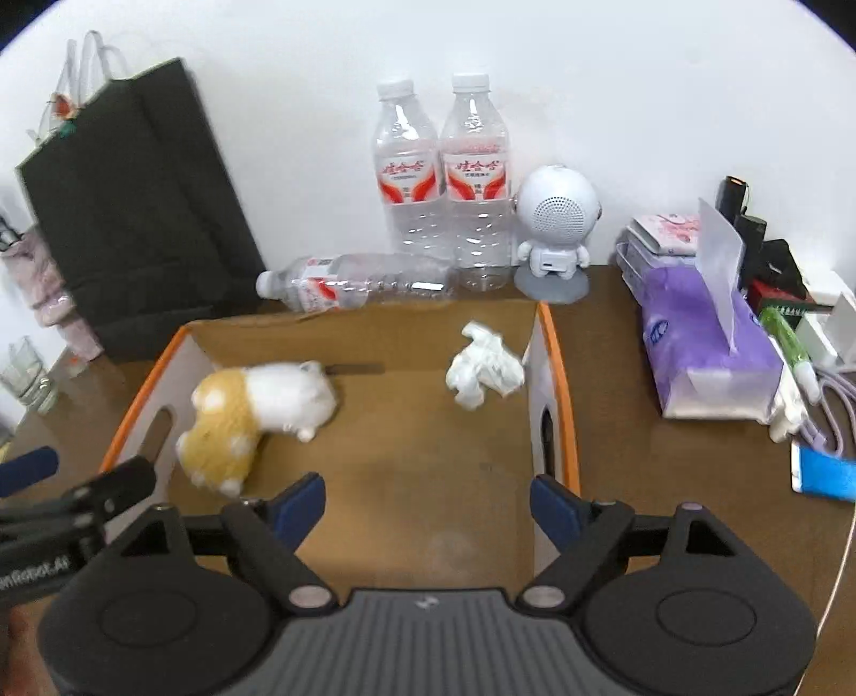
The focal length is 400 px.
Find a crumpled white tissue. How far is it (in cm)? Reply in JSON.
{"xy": [482, 367], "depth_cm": 30.2}
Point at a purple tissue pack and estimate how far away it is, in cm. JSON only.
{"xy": [705, 342], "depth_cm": 24.0}
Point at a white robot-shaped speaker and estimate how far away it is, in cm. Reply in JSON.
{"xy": [556, 231], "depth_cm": 34.2}
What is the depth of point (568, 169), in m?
0.326
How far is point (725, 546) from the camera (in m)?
0.065
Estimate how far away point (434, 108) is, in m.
0.316
